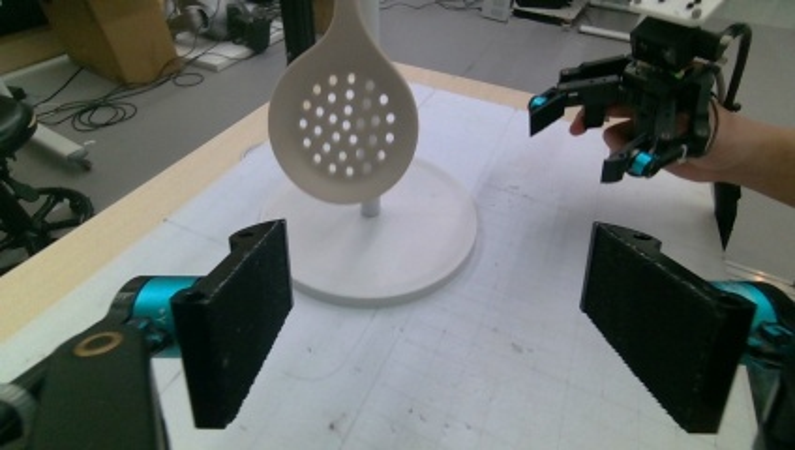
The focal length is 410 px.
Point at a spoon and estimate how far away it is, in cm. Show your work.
Location: (342, 128)
Opposite edges: (297, 184), (390, 61)
Size in pixels = √((390 − 297)² + (184 − 61)²) = 154 px
Real size ≈ 9.9 cm
Distance from the camera = focal length × real size ÷ size in pixels = 410 × 9.9 ÷ 154 = 26.4 cm
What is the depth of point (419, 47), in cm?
241.4
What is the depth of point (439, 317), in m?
0.328
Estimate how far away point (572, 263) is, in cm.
37.8
